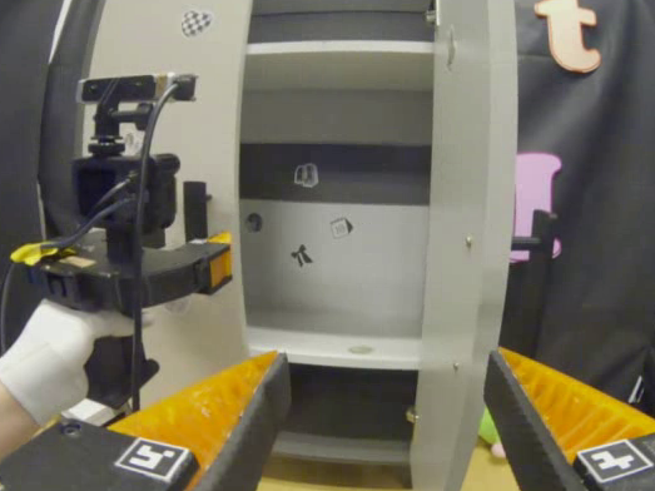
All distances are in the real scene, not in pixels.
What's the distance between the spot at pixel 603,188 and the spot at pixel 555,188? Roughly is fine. around 15 centimetres
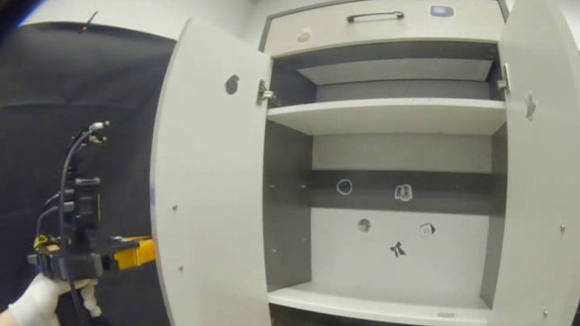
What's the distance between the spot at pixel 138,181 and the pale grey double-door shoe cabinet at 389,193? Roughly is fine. around 97 centimetres
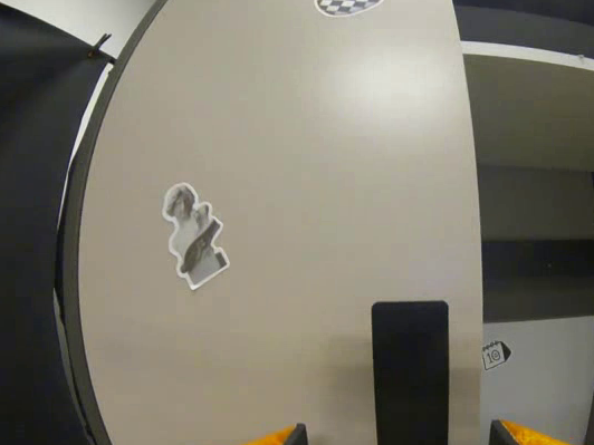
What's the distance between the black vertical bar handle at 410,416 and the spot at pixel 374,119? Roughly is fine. around 17 centimetres
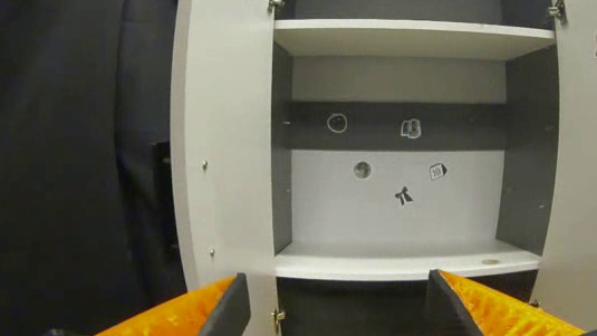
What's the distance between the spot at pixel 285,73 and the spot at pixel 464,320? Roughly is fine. around 61 centimetres
